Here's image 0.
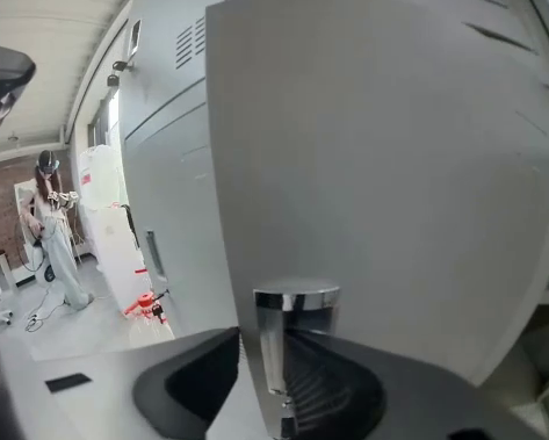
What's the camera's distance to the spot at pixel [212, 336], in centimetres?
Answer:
~8 cm
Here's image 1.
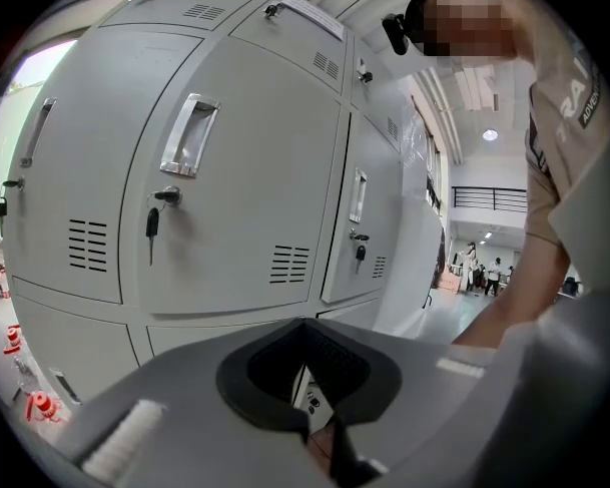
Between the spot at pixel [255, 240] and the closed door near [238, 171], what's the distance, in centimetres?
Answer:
~9 cm
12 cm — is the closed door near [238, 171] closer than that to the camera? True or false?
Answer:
false
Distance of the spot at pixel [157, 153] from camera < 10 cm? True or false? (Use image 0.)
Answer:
false
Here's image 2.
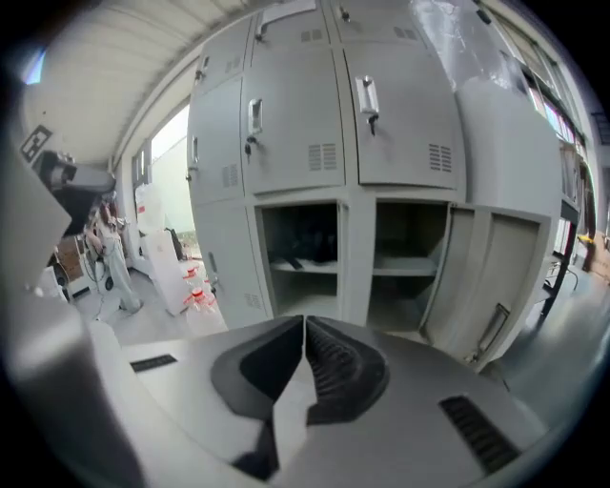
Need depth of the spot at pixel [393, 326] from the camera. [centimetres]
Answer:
~44 cm
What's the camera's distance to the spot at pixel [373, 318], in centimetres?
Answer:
~49 cm
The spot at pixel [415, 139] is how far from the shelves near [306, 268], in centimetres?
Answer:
~44 cm
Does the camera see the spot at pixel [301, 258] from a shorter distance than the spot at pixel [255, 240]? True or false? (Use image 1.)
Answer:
false
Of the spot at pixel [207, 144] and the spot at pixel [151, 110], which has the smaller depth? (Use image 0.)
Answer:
the spot at pixel [207, 144]
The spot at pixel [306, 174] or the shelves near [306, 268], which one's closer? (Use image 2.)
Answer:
the spot at pixel [306, 174]
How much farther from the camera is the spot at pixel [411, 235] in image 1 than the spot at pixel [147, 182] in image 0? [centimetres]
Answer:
22 cm
